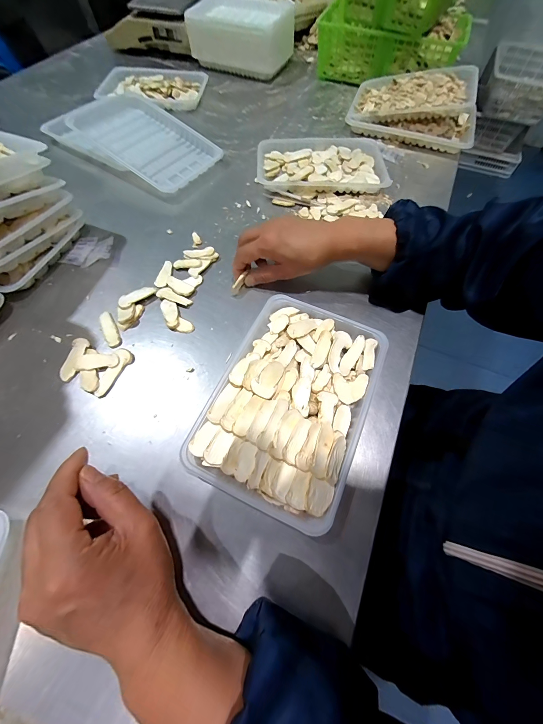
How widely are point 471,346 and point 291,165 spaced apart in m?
0.488

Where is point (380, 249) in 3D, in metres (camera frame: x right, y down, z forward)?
(0.131, -0.135, 0.325)

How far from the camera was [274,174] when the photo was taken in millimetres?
502

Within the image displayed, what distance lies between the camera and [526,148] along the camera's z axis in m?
1.842

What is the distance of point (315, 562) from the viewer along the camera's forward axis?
0.884ft

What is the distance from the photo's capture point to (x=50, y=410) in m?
0.334

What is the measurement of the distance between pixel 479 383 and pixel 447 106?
1.794 ft

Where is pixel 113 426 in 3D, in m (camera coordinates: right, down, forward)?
(-0.175, 0.071, 0.323)

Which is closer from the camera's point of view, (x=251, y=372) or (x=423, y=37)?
(x=251, y=372)

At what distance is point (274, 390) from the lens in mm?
310

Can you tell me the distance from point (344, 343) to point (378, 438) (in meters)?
0.117

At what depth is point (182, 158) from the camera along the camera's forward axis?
1.741 ft

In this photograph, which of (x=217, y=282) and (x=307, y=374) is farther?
(x=217, y=282)

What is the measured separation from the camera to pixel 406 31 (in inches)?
22.17

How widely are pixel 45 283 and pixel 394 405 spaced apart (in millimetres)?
510

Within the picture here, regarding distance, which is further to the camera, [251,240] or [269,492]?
[251,240]

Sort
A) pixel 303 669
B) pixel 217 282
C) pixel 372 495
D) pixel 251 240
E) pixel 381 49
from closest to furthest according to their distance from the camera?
pixel 303 669
pixel 372 495
pixel 251 240
pixel 217 282
pixel 381 49

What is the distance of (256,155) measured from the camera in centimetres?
53.5

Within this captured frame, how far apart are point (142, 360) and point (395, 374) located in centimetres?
31.6

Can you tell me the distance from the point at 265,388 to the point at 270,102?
0.749m

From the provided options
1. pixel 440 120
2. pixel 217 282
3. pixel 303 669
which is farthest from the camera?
pixel 440 120

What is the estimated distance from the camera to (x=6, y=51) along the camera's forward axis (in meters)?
1.611

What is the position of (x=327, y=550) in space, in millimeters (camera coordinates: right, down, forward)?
(54, 178, 274)
